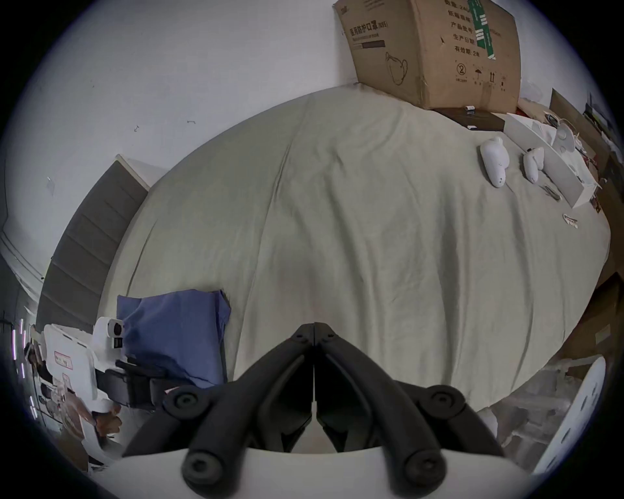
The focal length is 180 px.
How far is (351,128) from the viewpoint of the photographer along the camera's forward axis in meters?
0.360

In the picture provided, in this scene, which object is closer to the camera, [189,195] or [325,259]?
[325,259]

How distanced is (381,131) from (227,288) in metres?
0.413

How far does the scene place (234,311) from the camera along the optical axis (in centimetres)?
20.8

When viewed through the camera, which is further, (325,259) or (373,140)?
(373,140)

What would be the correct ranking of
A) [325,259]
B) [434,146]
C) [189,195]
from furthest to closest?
[189,195] → [434,146] → [325,259]

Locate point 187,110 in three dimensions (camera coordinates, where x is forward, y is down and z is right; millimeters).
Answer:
(653, -754, -672)

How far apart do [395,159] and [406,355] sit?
280mm

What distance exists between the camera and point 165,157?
0.827m

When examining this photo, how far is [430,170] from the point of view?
0.231 metres

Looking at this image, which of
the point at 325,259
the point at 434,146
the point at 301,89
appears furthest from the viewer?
the point at 301,89

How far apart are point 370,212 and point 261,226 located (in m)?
0.156

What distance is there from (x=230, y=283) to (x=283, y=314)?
0.302 ft

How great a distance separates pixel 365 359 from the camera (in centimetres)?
6.4

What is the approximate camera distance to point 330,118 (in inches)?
16.90

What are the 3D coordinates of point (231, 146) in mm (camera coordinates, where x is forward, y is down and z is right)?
(567, -381, -296)

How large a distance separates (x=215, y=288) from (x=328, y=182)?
0.757 feet

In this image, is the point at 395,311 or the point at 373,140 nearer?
the point at 395,311

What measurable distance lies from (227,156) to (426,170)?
1.843 feet

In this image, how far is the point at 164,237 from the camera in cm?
38.7

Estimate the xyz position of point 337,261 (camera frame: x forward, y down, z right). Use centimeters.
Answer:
(20.1, 1.2, 2.8)

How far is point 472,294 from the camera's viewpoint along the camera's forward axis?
0.134m

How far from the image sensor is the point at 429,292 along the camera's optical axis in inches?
6.03
